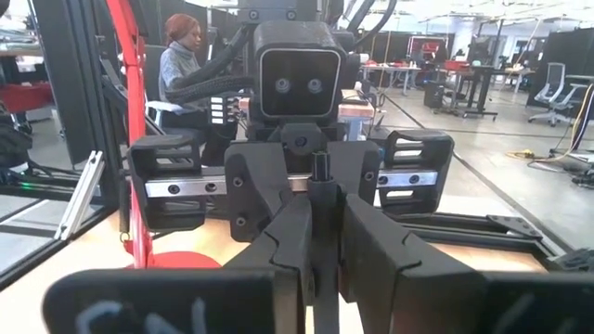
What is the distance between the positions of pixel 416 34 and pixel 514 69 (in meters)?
1.57

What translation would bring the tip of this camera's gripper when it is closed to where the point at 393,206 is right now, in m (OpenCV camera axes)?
(0.054, 0.008, 0.090)

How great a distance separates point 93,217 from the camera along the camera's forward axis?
1.714ft

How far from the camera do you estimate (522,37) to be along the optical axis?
4.40 metres

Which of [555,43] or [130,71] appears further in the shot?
[555,43]

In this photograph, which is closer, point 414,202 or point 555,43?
point 414,202

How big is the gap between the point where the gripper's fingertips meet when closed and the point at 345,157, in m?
0.06

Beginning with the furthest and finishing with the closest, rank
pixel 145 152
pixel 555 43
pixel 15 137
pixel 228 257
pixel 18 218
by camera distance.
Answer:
pixel 555 43, pixel 15 137, pixel 18 218, pixel 228 257, pixel 145 152

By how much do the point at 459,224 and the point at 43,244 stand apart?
2.216 feet

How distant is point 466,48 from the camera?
458.3 cm

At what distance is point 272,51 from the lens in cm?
15.9

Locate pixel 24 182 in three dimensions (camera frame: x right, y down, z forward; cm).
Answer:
(-53.0, 3.2, 58.3)

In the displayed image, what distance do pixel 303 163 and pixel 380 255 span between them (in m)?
0.12

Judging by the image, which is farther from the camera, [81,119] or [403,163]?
[81,119]

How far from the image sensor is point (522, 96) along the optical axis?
4736 mm

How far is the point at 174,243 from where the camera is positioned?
47.2 cm

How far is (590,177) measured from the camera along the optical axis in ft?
10.26

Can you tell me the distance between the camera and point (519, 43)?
4433 mm

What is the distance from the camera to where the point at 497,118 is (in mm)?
5084

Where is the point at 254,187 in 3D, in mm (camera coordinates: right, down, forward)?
(-20, 10, 146)

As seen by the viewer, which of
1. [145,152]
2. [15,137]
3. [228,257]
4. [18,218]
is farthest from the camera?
[15,137]

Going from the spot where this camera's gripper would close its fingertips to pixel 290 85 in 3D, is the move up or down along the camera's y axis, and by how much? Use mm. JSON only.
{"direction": "up", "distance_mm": 65}

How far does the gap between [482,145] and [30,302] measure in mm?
4677

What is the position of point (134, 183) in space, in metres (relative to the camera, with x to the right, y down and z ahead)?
(-0.089, 0.009, 0.164)

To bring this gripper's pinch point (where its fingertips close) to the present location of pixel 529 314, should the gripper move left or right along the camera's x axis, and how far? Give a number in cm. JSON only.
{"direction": "right", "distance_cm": 1.8}

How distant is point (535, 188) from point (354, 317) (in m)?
3.45

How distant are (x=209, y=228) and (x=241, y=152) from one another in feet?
1.31
